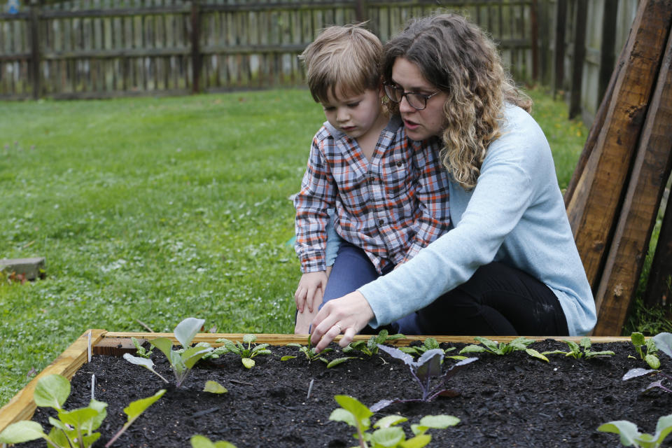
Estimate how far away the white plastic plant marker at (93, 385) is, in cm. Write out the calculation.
Opposite edges: (93, 373), (92, 400)
Actual size across the line of sight: about 6.3 cm
Size in the image = sqrt((93 - 92)^2 + (400 - 373)^2) = 27 px
Focal length: about 1460 px
Distance from the camera = focal length * actual size / size in the image = 1460 * 6.3 / 27 = 340.7 cm
